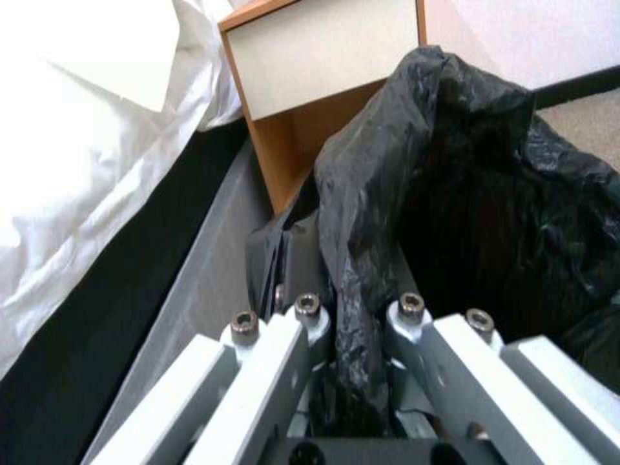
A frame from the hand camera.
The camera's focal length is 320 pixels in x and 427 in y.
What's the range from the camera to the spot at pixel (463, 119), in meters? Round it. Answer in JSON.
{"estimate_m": 0.14}
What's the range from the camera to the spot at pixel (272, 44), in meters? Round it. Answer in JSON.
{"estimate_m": 0.64}
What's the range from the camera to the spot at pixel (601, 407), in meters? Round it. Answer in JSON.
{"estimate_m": 0.06}
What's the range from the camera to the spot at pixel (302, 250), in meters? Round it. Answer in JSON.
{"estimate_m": 0.12}
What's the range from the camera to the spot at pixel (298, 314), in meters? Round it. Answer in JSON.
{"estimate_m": 0.10}
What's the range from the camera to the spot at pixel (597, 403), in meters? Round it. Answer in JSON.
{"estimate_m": 0.06}
